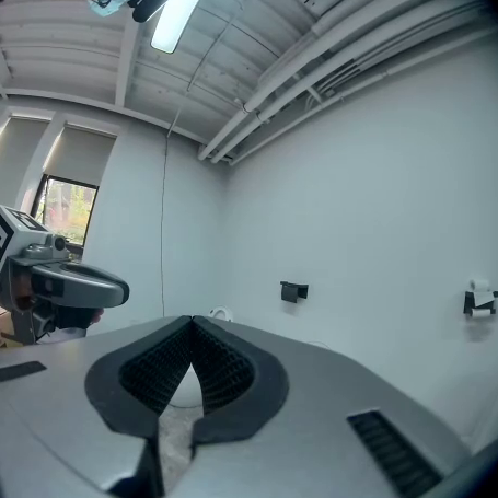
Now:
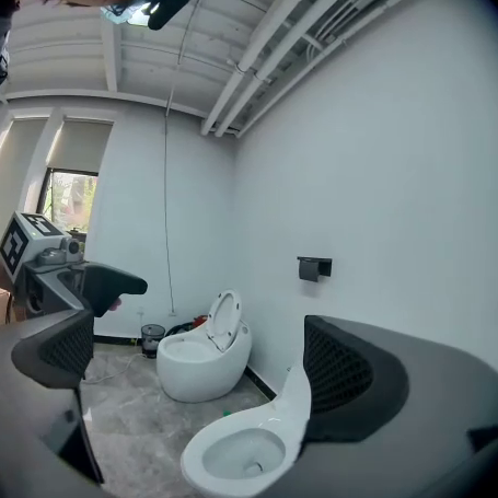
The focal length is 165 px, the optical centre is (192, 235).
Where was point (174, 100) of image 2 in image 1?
[177, 123]
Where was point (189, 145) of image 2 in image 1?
[187, 167]
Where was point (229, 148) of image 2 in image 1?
[221, 174]
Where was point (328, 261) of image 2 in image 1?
[305, 286]
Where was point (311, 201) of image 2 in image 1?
[294, 236]
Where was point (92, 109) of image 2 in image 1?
[96, 120]
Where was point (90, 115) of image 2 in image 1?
[92, 125]
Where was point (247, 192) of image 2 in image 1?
[237, 218]
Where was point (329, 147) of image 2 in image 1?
[314, 192]
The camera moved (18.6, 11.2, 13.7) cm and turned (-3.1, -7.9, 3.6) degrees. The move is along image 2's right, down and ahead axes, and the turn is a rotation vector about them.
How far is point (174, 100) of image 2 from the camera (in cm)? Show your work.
In image 1: (177, 123)
Lens distortion: too large to triangulate
Estimated depth ≈ 172.0 cm
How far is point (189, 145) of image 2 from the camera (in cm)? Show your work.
In image 1: (187, 167)
Lens distortion: too large to triangulate
Estimated depth ≈ 185.6 cm
